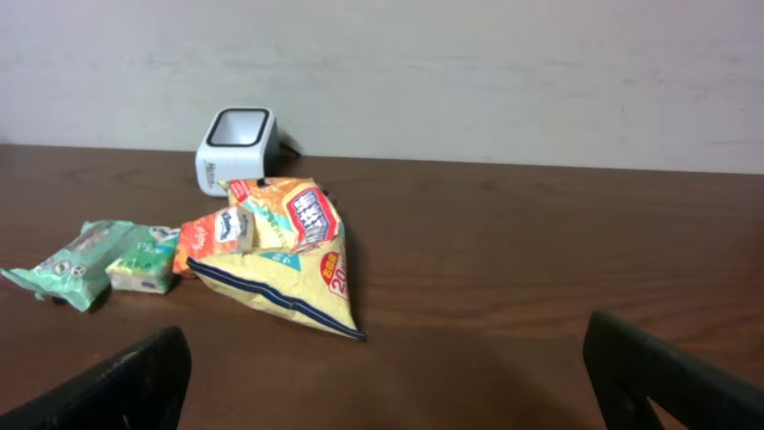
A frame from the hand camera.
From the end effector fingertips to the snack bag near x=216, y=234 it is 29.4 cm.
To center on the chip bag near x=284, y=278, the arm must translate left.
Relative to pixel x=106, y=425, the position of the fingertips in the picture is higher.
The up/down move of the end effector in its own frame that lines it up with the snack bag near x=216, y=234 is 9.1 cm down.
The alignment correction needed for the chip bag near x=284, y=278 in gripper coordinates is 6.8 cm left and 8.7 cm down.
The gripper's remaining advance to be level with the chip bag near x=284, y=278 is 16.1 cm.
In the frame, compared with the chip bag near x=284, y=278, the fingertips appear lower.
